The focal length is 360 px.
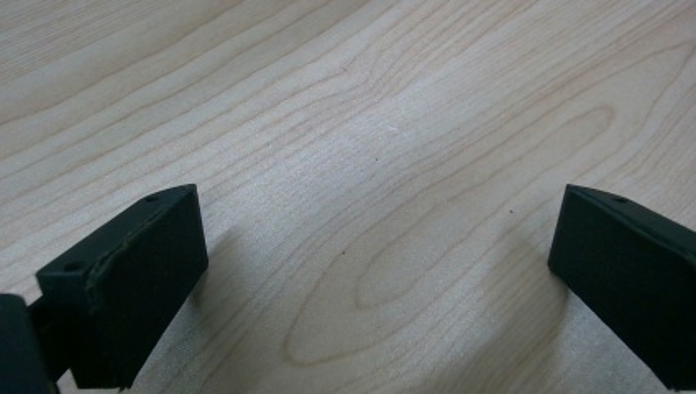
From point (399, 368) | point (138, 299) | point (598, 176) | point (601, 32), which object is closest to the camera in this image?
point (138, 299)

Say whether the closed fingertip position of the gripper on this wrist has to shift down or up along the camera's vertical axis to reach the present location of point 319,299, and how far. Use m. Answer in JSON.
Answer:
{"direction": "down", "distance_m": 0.023}

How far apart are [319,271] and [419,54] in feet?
0.261

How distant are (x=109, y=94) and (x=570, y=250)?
13.7cm

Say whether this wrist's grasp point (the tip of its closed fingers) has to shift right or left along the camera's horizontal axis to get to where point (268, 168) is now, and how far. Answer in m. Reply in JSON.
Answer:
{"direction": "left", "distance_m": 0.032}

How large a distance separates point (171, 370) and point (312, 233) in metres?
0.044

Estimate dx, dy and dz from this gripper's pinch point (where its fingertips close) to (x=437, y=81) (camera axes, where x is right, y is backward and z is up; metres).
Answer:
(0.019, -0.003, 0.039)

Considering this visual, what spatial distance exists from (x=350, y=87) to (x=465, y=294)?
7.0cm

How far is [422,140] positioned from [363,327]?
0.181ft

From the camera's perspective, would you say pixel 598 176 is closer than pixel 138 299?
No

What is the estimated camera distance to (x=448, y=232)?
9.3 centimetres

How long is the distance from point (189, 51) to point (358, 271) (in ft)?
0.306

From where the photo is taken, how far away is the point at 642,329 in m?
0.064

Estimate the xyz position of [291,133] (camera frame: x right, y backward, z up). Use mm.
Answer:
(-17, -106, 19)

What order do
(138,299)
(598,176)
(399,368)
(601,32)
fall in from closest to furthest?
1. (138,299)
2. (399,368)
3. (598,176)
4. (601,32)

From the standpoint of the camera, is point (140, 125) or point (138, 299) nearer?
point (138, 299)

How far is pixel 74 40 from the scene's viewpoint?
122 mm

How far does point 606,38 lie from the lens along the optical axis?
0.406 ft

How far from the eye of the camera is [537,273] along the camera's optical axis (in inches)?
3.50

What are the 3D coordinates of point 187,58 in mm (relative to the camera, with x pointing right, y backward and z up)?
(-54, -119, 47)

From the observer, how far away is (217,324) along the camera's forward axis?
0.084 m

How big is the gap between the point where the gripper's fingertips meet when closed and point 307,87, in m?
0.043

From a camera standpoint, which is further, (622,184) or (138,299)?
(622,184)

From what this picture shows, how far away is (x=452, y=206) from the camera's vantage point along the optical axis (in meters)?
0.096

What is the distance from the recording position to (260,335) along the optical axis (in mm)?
83

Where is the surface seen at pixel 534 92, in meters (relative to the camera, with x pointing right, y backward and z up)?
(0.059, -0.113, 0.033)

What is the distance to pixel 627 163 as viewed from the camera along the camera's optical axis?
0.336 feet
